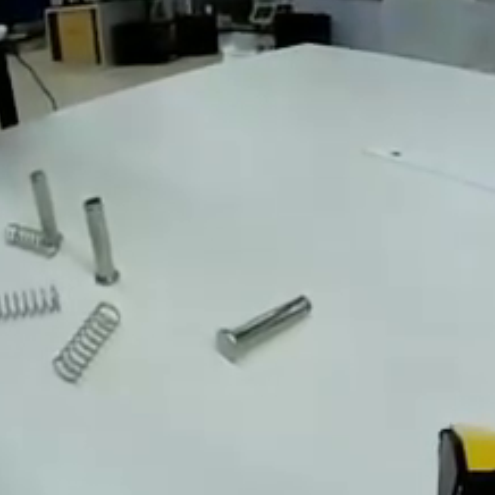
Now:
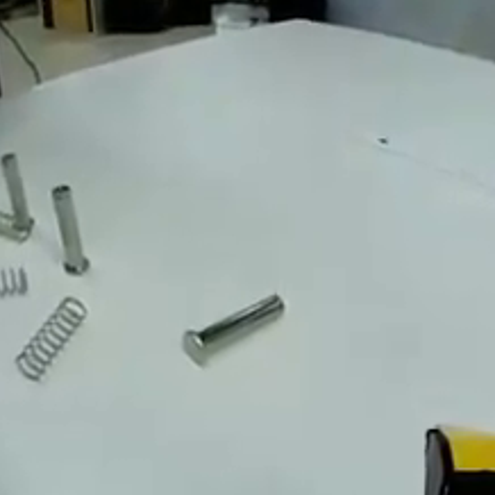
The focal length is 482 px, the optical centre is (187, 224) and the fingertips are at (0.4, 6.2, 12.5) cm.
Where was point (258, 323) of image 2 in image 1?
[286, 323]
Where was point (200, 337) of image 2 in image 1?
[234, 335]
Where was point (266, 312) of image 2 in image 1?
[294, 312]
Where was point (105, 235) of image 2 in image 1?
[131, 249]
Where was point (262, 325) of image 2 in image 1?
[290, 325]
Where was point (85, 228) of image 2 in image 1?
[114, 239]
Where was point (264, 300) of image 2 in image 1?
[291, 302]
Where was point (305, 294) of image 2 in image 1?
[327, 296]
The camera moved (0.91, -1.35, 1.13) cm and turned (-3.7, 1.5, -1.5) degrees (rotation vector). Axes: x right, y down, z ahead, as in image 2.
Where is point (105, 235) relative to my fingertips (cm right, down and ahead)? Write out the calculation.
Match in image 1: (131, 249)
Lens distortion: small
Corrected for the turn = (131, 249) rotated by (3.7, -1.5, 1.5) degrees = (118, 216)
Shift in y = 216 - 235 = -19 px
Pixels from centre = 216 - 224 = -8 px
Depth = (focal length * move down - pixels from centre * move ahead) / shift = (482 * (-1.35) - (-8) * 1.13) / (-19) = (-650.7 - (-9.04)) / (-19) = -641.66 / (-19) = 33.8 cm
Right of the camera = (x - centre x) * depth / focal length = (105 - 187) * 33.8 / 482 = -5.8 cm
Down from the camera = (y - centre y) * depth / focal length = (235 - 224) * 33.8 / 482 = 0.8 cm
From the fingertips = (right, down, depth) - fingertips = (-5.8, 0.8, 33.8) - (0.4, 6.2, 12.5) = (-6.2, -5.4, 21.3) cm
Would closing now pinch that exact spot? no
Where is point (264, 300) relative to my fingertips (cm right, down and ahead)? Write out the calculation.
Match in image 1: (291, 302)
Lens distortion: small
Corrected for the turn = (291, 302) rotated by (3.7, -1.5, 1.5) degrees = (275, 273)
Shift in y = 273 - 300 = -27 px
Pixels from centre = 273 - 224 = 49 px
Depth = (focal length * move down - pixels from centre * move ahead) / shift = (482 * (-1.35) - 49 * 1.13) / (-27) = (-650.7 - 55.37) / (-27) = -706.07 / (-27) = 26.2 cm
Right of the camera = (x - centre x) * depth / focal length = (264 - 187) * 26.2 / 482 = 4.2 cm
Down from the camera = (y - centre y) * depth / focal length = (300 - 224) * 26.2 / 482 = 4.1 cm
From the fingertips = (right, down, depth) - fingertips = (4.2, 4.1, 26.2) - (0.4, 6.2, 12.5) = (3.8, -2.1, 13.7) cm
Would closing now pinch that exact spot? no
